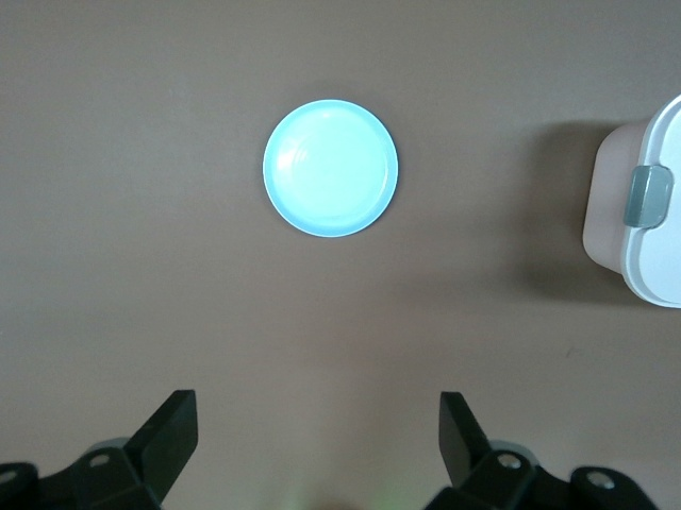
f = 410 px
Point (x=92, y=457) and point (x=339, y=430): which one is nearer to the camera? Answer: Point (x=92, y=457).
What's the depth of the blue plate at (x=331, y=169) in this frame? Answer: About 57.9 centimeters.
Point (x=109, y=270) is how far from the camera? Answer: About 61.7 centimeters.
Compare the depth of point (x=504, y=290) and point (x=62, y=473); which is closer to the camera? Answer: Point (x=62, y=473).
